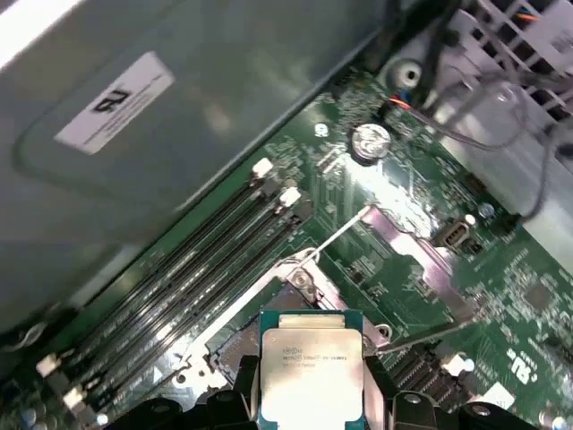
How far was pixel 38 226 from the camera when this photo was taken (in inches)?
4.11

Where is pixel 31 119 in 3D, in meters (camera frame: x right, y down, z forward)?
(-0.052, -0.020, 0.071)

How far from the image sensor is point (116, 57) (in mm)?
75

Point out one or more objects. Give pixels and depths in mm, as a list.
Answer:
- cpu cover (421, 260): 138 mm

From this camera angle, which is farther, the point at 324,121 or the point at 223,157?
the point at 324,121

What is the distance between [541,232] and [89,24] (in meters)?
0.238

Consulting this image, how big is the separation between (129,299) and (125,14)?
0.507ft

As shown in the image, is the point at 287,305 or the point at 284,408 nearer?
the point at 284,408

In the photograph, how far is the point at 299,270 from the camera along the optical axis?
186 millimetres

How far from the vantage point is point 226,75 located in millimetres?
116

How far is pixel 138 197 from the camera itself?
140 millimetres

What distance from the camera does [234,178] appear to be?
195mm

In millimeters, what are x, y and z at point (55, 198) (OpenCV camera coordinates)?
(-66, -6, 100)

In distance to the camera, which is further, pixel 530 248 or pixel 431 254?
pixel 530 248

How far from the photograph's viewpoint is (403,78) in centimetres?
21.6

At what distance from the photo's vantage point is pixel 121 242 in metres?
0.166

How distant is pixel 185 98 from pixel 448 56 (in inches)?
7.25

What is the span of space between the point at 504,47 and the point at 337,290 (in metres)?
0.164
